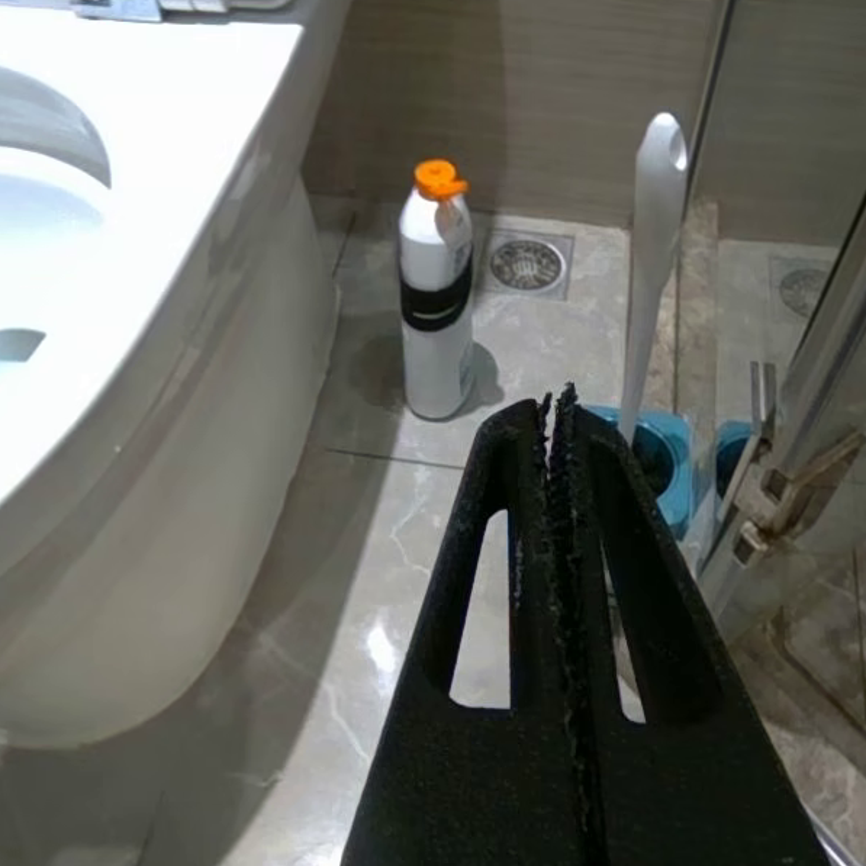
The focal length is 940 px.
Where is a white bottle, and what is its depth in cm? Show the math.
Location: (438, 296)
Opposite edges: (399, 289), (472, 289)
Apparent size = 472 - 399 = 73 px
True size ≈ 6.2 cm
Distance from the camera = focal length * true size / apparent size = 940 * 6.2 / 73 = 79.8 cm
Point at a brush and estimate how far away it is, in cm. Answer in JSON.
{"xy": [654, 245], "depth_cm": 51.0}
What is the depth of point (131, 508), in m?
0.56
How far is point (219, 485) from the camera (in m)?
0.74
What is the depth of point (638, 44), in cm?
88.9
